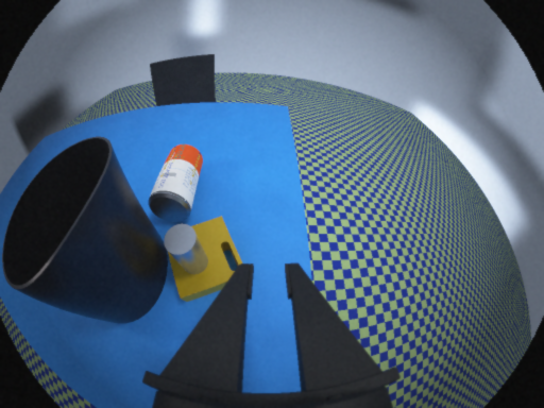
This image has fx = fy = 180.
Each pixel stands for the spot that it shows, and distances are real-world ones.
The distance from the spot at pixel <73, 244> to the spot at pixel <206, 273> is 14.7 cm.
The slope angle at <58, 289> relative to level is 88°.
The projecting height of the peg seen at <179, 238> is 5.8 cm.
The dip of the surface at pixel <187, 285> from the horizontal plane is 0°.
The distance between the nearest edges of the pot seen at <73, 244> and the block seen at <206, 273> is 0.9 cm.
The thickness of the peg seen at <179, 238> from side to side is 3.3 cm.
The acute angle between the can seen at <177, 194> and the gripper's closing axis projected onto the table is 85°.
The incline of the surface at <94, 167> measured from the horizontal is 89°.
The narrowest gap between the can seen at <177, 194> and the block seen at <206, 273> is 2.2 cm.
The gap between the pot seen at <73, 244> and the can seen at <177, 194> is 1.1 cm.
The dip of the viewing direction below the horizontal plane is 50°.
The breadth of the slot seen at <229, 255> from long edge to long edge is 1.1 cm.
